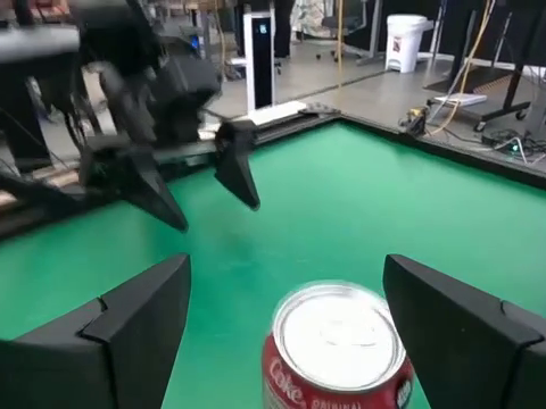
(1) To get my fingers lined up with the can seen at (336, 362), which way and how far do I move sideways?
Solution: It's 2.0 cm right.
(2) Forward gap along the gripper's axis between gripper tips and the can seen at (336, 362)?
Solution: Still 1.8 cm.
